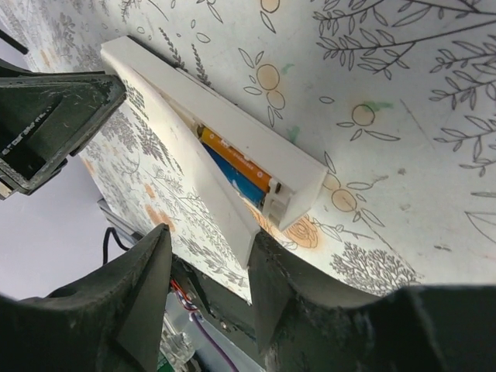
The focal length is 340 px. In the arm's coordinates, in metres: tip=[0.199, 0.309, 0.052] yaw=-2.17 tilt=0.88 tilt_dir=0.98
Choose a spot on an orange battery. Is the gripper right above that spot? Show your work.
Orange battery: pixel (244, 166)
Spot straight below the gripper: (219, 223)
Gap right in the image: about -0.005 m, after correcting for the viewing angle (in raw pixels, the point is right of the landing spot)
Gap up in the image: about 0.020 m
Image right, in the arm's axes = (cos(yaw), sin(yaw)) = (cos(-2.17), sin(-2.17)) = (-0.564, -0.826)
Image up, in the arm's axes = (-sin(yaw), cos(yaw)) = (0.826, -0.564)
Move = gap right * image right + gap up * image up = -0.005 * (-0.564, -0.826) + 0.020 * (0.826, -0.564) = (0.019, -0.007) m
New position = tip + move = (0.199, 0.309) + (0.019, -0.007) = (0.218, 0.302) m
Length of the move = sqrt(0.019^2 + (-0.007)^2) = 0.02025 m
Lined up (within 0.02 m)? 0.02025 >= 0.02, so no
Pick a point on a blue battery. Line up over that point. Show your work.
Blue battery: pixel (249, 190)
Spot straight below the gripper: (219, 223)
Gap right in the image: about 0.002 m
Gap up in the image: about 0.012 m
Image right, in the arm's axes = (cos(yaw), sin(yaw)) = (cos(-2.17), sin(-2.17)) = (-0.564, -0.826)
Image up, in the arm's axes = (-sin(yaw), cos(yaw)) = (0.826, -0.564)
Move = gap right * image right + gap up * image up = 0.002 * (-0.564, -0.826) + 0.012 * (0.826, -0.564) = (0.009, -0.008) m
New position = tip + move = (0.199, 0.309) + (0.009, -0.008) = (0.208, 0.301) m
Length of the move = sqrt(0.009^2 + (-0.008)^2) = 0.012 m
Lined up already (within 0.02 m)? 0.012 < 0.02, so yes
